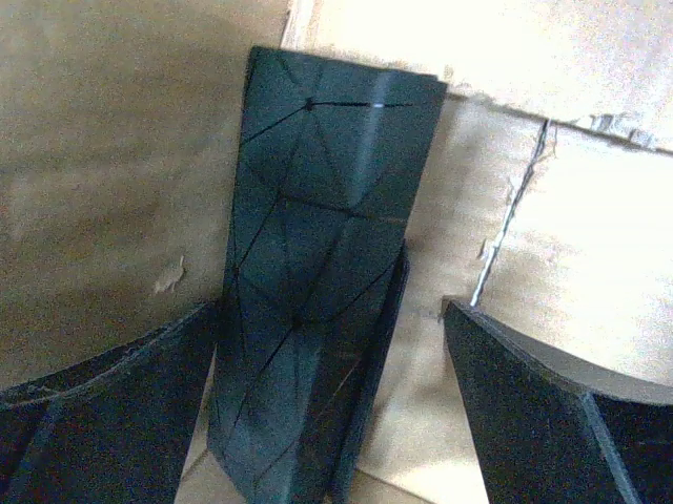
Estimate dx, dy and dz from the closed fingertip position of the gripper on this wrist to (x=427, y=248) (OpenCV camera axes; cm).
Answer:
(3.6, -2.3, 0.3)

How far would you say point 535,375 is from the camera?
8.4cm

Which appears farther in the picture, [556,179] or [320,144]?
[556,179]

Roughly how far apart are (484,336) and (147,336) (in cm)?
9.1

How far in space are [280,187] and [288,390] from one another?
64 mm

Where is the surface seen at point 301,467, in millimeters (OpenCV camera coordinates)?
(-11, 73, 138)

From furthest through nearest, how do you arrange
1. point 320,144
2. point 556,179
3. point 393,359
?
point 393,359, point 556,179, point 320,144

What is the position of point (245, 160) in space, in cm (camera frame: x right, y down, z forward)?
(-2.7, -2.9, 12.6)

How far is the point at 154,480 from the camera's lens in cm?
10.1

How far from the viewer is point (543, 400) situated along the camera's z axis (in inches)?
3.22

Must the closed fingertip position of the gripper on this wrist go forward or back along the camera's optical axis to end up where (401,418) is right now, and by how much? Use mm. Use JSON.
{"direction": "forward", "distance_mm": 26}

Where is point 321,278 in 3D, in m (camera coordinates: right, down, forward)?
(-0.004, 0.007, 0.119)

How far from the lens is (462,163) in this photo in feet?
0.463

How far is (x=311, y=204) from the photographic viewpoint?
11.6 centimetres

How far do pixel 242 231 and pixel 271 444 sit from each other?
73 millimetres

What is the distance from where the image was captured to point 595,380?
0.078 meters

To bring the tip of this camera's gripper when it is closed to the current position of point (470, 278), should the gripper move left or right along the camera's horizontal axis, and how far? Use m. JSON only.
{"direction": "right", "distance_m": 0.052}

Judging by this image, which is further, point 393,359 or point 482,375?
point 393,359

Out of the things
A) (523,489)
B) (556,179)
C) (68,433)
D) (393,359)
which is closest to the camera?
(68,433)

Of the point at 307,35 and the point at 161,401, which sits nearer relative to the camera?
the point at 161,401

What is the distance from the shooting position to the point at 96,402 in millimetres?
76

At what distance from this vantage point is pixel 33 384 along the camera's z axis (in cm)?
7.8

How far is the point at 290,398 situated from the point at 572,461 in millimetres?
83

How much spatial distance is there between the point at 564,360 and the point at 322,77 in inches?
3.59

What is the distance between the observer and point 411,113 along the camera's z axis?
11.0 centimetres

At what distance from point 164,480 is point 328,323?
6.0cm

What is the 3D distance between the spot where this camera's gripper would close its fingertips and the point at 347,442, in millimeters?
49
